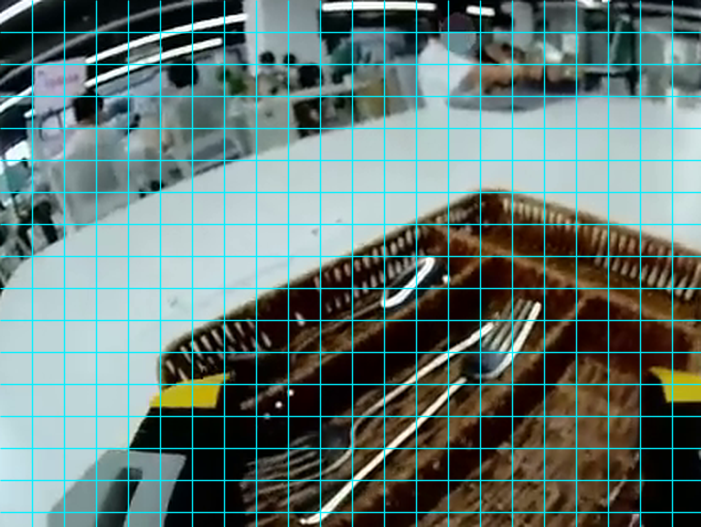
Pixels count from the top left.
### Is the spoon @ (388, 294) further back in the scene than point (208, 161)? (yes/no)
No.

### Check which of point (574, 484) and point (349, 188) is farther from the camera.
Point (349, 188).

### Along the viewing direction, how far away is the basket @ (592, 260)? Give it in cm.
26.8 cm.

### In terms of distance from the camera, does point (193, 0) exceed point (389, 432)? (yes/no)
Yes.

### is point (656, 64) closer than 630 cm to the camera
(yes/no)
Yes.

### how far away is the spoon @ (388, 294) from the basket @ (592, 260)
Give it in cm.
18.9 cm.

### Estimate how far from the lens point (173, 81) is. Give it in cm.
179.2 cm.

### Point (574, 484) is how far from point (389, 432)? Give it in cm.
10.9 cm.

